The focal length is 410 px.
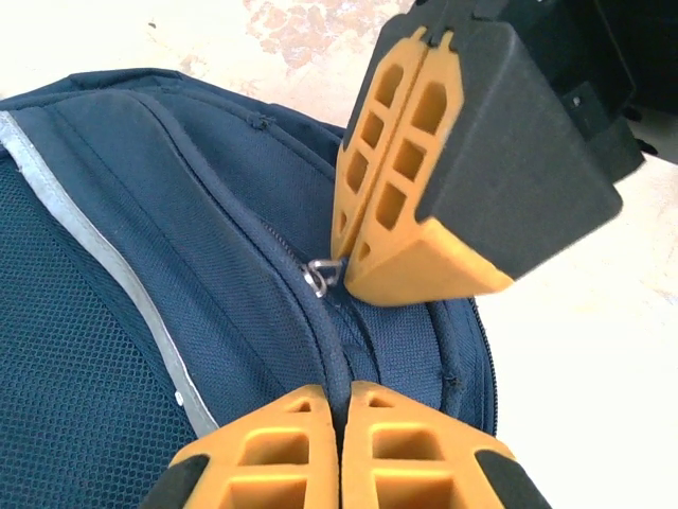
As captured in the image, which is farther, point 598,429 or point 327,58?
point 327,58

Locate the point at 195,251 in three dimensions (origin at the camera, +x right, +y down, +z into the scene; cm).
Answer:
(-4.1, 0.0, 12.2)

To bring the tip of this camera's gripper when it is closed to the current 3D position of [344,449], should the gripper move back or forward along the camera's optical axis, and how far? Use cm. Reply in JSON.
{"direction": "back", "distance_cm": 2.9}

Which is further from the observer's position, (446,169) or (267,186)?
(267,186)

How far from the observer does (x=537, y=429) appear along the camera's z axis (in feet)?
0.706

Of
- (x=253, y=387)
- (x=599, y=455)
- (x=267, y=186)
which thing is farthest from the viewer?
(x=599, y=455)

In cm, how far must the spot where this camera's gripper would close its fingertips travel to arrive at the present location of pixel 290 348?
1.7

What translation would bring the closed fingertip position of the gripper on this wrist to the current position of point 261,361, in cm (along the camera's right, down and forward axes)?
(-2.0, -0.6, 1.4)

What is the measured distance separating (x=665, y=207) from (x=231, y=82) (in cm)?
32.9

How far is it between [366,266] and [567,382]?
18.3cm

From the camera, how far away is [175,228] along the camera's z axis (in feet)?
0.420

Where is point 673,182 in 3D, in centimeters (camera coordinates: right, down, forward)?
(24.1, -4.9, 29.1)

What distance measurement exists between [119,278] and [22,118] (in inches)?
4.03

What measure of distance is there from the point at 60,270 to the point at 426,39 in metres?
0.145

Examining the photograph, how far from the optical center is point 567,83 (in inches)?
3.56

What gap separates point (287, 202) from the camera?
14.5 centimetres

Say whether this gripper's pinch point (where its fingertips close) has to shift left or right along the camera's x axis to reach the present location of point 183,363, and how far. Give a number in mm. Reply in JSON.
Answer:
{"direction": "left", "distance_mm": 43}

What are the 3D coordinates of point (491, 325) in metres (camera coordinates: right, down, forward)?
(0.091, 0.043, 0.241)

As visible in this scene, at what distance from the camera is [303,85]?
32.4cm

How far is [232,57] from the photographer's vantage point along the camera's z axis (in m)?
0.336

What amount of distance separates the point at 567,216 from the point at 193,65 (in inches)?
12.66

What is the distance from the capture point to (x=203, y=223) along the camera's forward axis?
120 millimetres

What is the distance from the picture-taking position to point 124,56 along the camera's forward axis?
33.2cm

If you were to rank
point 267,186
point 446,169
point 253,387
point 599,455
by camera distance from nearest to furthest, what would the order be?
point 446,169
point 253,387
point 267,186
point 599,455

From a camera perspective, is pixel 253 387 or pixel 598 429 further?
pixel 598 429

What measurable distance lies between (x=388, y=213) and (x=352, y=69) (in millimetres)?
266

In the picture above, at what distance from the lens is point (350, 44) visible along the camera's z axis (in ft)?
1.138
